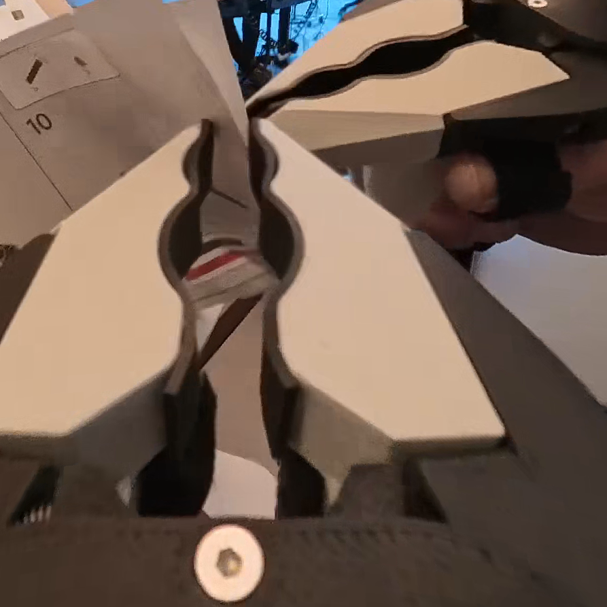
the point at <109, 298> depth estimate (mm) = 80
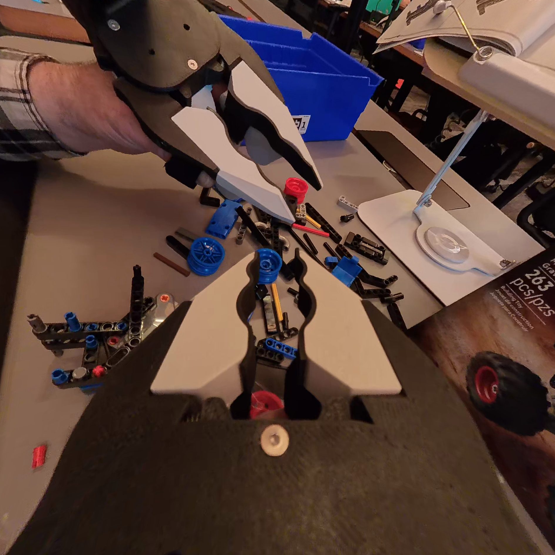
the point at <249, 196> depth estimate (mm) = 168
